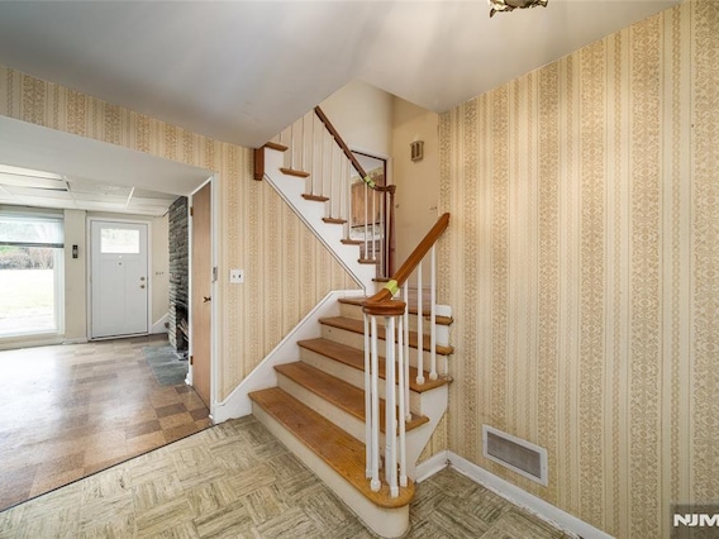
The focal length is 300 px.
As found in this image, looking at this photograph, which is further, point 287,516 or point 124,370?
point 124,370

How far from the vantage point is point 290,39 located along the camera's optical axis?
1.28 m

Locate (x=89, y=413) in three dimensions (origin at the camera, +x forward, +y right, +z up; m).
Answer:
(2.42, -2.28, -1.21)

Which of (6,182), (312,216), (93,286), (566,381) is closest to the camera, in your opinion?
(566,381)

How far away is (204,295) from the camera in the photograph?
2670 millimetres

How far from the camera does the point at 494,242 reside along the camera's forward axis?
1.76m

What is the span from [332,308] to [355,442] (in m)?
1.36

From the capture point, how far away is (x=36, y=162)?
6.60 ft

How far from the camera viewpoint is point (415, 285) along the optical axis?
12.6ft

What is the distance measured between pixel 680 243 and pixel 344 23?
5.16 feet

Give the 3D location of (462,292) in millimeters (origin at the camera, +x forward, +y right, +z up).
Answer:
(1898, 628, -144)

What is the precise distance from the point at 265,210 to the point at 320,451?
6.08 ft

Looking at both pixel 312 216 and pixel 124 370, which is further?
pixel 124 370

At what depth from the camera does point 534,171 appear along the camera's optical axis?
1.61m

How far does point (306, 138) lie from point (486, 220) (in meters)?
2.32

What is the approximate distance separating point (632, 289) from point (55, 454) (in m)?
3.37

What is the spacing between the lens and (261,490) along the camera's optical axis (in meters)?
1.63

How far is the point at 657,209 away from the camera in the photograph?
127 cm

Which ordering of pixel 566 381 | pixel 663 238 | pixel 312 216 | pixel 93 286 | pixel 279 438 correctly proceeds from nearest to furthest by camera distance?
pixel 663 238 < pixel 566 381 < pixel 279 438 < pixel 312 216 < pixel 93 286

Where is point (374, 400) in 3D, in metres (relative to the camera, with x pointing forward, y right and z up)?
(1.41, 0.06, -0.61)

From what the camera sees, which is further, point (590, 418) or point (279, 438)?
point (279, 438)

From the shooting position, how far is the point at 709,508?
1.17m

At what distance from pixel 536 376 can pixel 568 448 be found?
1.09ft
